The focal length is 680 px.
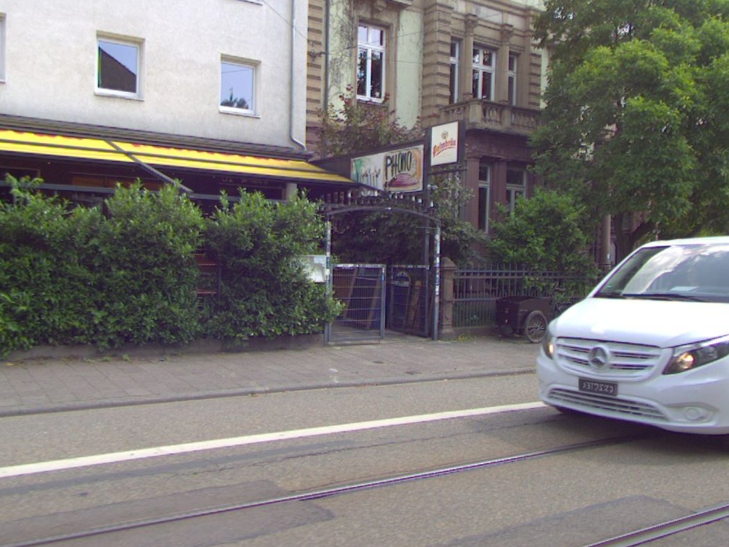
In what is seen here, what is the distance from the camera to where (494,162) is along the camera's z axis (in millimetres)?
20970

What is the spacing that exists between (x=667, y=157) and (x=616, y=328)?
32.7 feet

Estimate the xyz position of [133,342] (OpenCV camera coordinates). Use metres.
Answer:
(-3.56, 1.03, 10.17)

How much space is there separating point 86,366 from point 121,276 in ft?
5.05

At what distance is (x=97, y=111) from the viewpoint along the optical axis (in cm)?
1525

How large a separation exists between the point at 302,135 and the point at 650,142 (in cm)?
854

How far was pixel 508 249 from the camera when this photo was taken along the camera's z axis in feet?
51.3

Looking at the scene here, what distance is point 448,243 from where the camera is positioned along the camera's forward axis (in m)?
15.6

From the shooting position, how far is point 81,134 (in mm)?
14228

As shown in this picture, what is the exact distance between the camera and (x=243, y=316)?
36.4 ft

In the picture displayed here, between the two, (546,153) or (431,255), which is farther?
(546,153)

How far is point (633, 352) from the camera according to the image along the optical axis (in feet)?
22.5

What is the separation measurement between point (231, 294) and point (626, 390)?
634cm

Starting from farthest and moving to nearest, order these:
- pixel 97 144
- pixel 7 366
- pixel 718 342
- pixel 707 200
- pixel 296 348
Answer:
pixel 707 200
pixel 97 144
pixel 296 348
pixel 7 366
pixel 718 342

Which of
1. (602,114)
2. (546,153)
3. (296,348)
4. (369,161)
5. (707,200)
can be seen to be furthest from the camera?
(707,200)

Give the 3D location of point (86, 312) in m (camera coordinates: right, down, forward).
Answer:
(-4.13, 0.55, 9.74)

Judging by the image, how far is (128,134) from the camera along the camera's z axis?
15371 millimetres

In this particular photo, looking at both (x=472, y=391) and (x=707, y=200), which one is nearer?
(x=472, y=391)

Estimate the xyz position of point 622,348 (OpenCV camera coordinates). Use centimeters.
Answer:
(246, 70, 694)

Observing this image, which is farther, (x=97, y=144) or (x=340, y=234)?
(x=340, y=234)

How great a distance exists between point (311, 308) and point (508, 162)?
11.6 meters

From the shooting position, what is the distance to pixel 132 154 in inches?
500

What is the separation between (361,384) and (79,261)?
4.50 metres
